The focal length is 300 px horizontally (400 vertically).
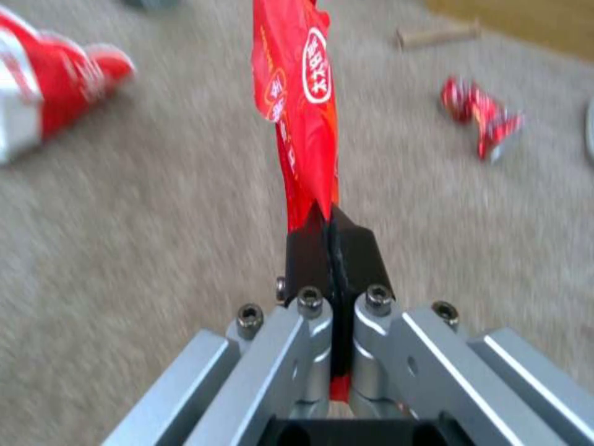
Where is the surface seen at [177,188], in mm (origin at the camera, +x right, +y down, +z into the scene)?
(-101, -22, 248)

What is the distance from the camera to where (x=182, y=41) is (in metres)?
0.359

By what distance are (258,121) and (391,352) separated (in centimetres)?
26.3

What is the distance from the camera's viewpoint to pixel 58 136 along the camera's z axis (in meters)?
0.247

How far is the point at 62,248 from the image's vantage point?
0.660ft

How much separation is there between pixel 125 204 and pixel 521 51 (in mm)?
770

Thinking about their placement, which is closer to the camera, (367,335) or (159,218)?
(367,335)

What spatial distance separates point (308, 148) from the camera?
0.131m

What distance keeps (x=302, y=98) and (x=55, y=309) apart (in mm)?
180

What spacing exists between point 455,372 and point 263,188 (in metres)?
0.221

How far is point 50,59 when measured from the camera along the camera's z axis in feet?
0.712

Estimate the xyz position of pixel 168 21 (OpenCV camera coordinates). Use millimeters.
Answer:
(-165, -192, 375)

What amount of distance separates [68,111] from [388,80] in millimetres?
377

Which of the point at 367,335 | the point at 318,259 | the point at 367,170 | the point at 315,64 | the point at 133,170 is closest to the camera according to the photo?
the point at 367,335

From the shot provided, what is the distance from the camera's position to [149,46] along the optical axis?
340 mm

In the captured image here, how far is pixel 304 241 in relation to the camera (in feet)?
0.387

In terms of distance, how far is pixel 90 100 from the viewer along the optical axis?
25.0 centimetres

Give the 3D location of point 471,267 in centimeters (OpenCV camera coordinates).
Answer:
(16.3, 3.2, 27.6)

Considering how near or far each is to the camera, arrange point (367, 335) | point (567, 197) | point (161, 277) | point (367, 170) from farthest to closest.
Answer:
point (567, 197)
point (367, 170)
point (161, 277)
point (367, 335)

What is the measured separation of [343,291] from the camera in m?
0.099

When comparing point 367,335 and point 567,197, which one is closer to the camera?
point 367,335

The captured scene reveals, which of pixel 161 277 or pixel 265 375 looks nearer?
pixel 265 375
